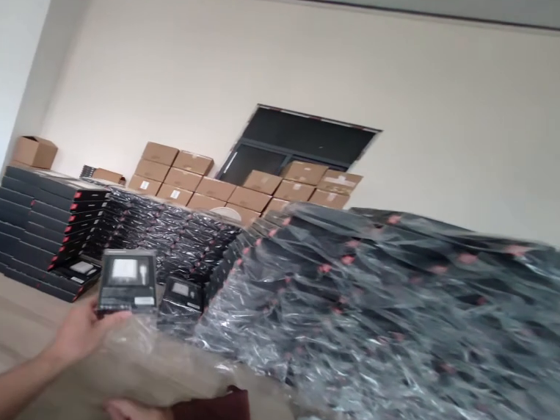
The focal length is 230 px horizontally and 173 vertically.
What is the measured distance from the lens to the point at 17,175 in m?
0.32

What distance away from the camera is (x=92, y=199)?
42.7 centimetres

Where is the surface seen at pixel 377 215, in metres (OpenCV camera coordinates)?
(0.149, 0.017, 0.540)

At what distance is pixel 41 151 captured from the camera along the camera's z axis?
198.8 centimetres

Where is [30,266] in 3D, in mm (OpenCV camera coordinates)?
(-524, 168, 343)

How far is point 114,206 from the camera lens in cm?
62.1

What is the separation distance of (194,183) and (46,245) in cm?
199.7

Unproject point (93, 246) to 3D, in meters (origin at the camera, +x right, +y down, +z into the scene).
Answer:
(-0.585, 0.159, 0.624)

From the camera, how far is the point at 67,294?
370 mm

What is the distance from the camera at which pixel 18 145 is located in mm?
1797

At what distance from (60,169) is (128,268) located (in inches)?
126.29

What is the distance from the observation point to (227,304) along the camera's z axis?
46.5 centimetres

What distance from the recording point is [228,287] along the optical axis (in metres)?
0.47

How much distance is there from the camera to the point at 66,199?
346 millimetres
